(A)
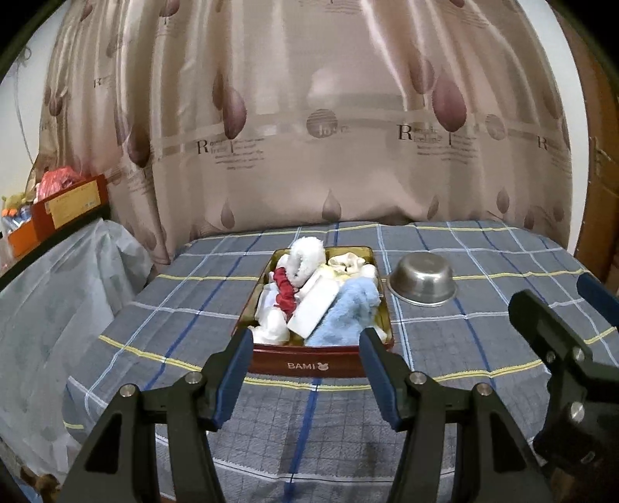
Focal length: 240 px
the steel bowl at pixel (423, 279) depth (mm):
332
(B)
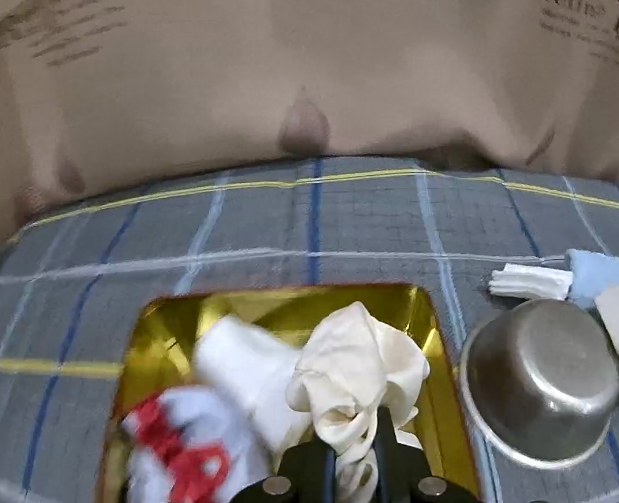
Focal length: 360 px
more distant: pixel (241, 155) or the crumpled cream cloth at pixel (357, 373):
pixel (241, 155)
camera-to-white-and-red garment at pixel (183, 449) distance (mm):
150
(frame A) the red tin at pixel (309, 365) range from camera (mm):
237
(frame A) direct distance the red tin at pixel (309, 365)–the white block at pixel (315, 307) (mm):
64
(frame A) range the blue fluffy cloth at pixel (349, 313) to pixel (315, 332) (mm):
42
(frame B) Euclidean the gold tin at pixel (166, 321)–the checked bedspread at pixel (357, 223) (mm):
185
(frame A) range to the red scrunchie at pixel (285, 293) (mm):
352
